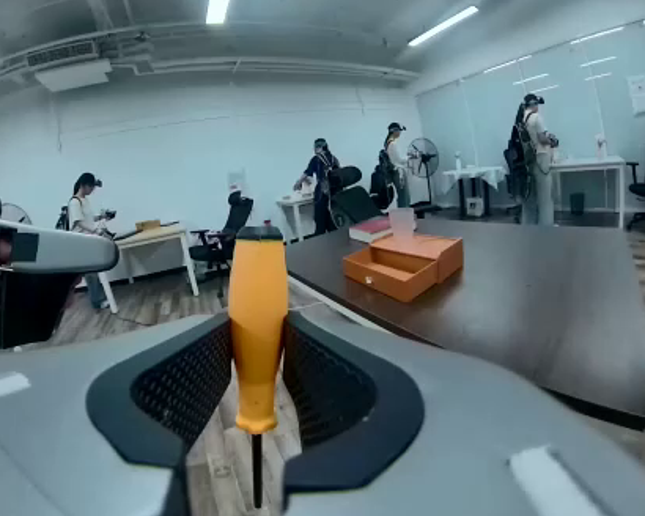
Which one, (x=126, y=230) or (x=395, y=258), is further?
(x=126, y=230)

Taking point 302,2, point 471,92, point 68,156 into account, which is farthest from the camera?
point 471,92

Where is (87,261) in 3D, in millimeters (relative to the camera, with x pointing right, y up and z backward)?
(-165, -13, -121)

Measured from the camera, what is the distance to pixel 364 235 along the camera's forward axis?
98.8 centimetres

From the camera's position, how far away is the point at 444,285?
59.5cm

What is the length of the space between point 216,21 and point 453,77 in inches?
151.81

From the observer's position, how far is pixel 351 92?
356.0 centimetres

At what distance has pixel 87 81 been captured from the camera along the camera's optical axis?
57.71 inches

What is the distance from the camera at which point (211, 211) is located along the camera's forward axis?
2.903 m

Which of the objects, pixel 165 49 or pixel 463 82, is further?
pixel 463 82

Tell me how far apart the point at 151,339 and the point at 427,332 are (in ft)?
1.556

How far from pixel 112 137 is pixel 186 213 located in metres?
1.468

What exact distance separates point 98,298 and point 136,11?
3.465m

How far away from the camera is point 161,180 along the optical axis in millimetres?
2471

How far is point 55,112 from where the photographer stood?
1467 mm

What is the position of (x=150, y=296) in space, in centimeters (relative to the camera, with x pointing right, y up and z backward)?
(-188.9, -53.4, -227.4)

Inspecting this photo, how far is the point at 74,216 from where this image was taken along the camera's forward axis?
1.522 m

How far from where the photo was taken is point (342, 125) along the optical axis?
3.598 metres

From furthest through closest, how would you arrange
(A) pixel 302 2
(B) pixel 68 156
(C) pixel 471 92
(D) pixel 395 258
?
(C) pixel 471 92
(A) pixel 302 2
(B) pixel 68 156
(D) pixel 395 258

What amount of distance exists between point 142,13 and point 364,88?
3.754 metres

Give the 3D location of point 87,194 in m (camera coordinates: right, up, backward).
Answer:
(-2.381, 0.527, -1.618)

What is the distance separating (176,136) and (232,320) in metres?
3.354

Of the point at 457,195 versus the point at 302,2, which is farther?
the point at 457,195
